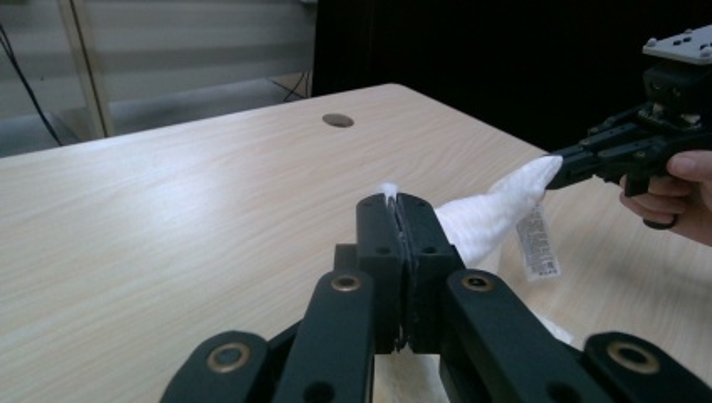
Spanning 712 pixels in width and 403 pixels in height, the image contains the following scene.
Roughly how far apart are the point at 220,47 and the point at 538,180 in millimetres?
1545

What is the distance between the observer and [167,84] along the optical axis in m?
1.421

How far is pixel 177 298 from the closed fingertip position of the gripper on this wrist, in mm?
218

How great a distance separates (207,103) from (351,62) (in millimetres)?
894

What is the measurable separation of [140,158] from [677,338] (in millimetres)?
553

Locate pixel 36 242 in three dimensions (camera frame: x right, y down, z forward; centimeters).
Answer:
(-25.1, 3.3, 28.4)

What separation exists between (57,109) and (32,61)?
0.530 ft

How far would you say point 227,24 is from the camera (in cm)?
146.2

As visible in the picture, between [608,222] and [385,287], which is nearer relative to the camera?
[385,287]

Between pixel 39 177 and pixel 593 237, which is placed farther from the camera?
pixel 593 237

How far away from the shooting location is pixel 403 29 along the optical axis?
1388 millimetres

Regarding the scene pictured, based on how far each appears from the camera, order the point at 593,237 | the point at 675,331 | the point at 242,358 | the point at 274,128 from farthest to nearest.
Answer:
the point at 274,128 > the point at 593,237 > the point at 675,331 > the point at 242,358

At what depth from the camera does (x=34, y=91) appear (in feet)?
3.734

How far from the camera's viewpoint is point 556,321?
1.019ft

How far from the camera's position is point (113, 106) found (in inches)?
67.45

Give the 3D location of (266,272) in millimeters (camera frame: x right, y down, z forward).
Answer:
(-72, 59, 299)

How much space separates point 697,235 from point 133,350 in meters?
0.457

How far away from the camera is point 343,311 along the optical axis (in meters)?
0.063

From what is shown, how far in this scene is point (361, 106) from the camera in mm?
626

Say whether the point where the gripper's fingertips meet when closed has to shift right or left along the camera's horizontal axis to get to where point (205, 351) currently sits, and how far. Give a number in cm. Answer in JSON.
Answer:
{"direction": "left", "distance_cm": 3.4}

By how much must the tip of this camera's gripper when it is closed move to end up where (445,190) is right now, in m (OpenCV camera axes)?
(0.102, -0.019, 0.337)

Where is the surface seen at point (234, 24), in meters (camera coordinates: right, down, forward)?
(-0.492, -0.723, 1.480)

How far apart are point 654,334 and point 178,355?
38.8 cm

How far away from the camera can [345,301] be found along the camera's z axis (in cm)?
6.6

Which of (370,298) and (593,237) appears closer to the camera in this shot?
(370,298)

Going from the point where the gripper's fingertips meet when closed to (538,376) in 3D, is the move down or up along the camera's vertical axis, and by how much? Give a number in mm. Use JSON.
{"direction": "down", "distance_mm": 17}

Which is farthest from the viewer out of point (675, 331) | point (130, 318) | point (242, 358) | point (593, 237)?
point (593, 237)
